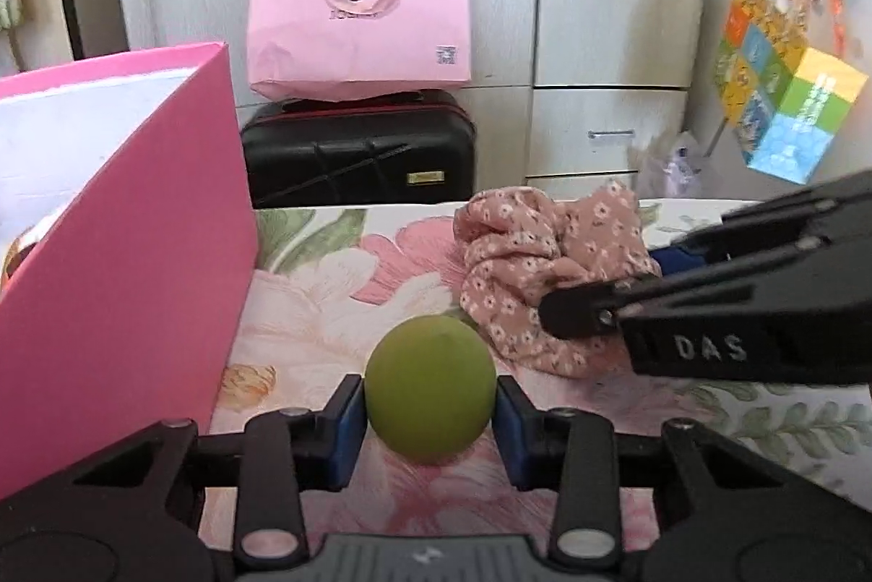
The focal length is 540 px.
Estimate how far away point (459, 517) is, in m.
0.16
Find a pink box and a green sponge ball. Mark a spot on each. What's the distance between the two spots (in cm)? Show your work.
Pink box: pixel (111, 329), depth ≈ 11.5 cm
Green sponge ball: pixel (432, 371), depth ≈ 13.3 cm
Difference in the image plane ≈ 7.9 cm
Depth difference = 13.3 − 11.5 = 1.8 cm
Distance = √(difference in the image plane² + depth difference²) = √(7.9² + 1.8²) = 8.1 cm
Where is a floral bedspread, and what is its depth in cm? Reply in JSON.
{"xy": [339, 277], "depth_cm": 25.6}
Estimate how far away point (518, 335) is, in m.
0.21
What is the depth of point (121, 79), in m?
0.21
